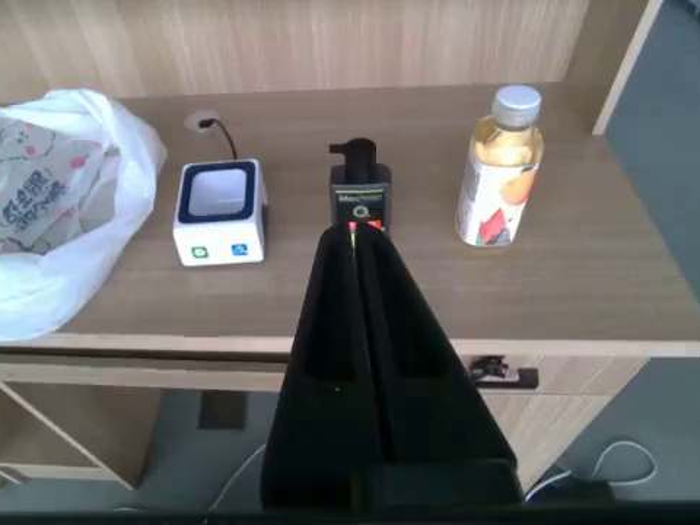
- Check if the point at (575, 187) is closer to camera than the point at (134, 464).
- yes
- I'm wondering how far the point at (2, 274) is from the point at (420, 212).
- About 46.0 cm apart.
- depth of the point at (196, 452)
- Its depth is about 111.1 cm.
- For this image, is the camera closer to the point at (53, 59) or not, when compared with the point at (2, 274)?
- no
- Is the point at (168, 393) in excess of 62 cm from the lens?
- yes
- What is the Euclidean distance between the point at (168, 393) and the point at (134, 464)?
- Roughly 18.9 cm in a straight line.
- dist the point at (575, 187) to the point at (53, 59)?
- I get 81.2 cm.
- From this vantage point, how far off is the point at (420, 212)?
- Looks like 59.8 cm.
